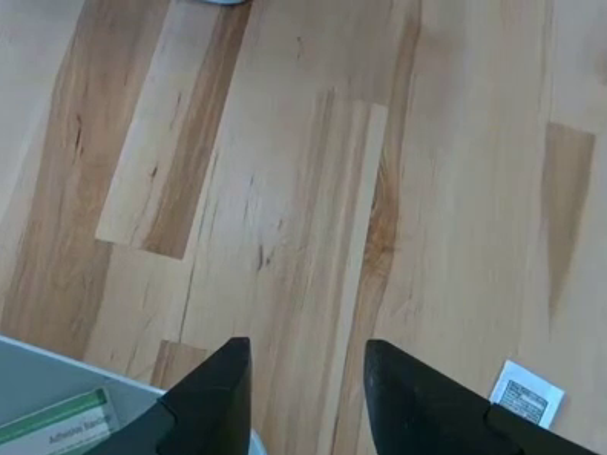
Quick one, camera's view: which side of the sachet @ (524, 400) is closer to the gripper, right or left?
Left
Suppose a fan blew on the green-white strip @ (22, 432) from the side that faces away from the centre of the picture. Which way would it get pushed, left or right?
Right
If the picture were mirrored horizontally, on which side of the green-white strip @ (22, 432) would the sachet @ (524, 400) show up, left or right?
Left
